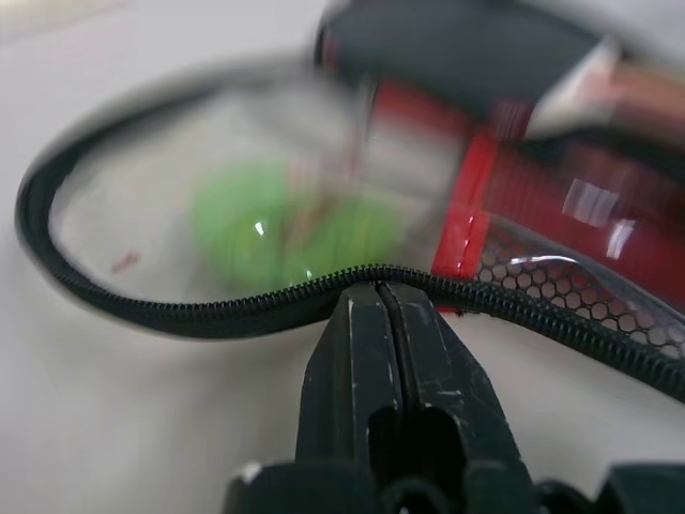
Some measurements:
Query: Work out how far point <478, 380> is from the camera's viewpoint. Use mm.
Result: Looks like 65 millimeters.
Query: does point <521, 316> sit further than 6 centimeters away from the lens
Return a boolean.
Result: true
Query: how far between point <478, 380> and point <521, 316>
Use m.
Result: About 0.030 meters, straight-line.
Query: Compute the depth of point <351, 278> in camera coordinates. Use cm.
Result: Looks like 9.4 centimeters.
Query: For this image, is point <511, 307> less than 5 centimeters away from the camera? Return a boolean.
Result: false
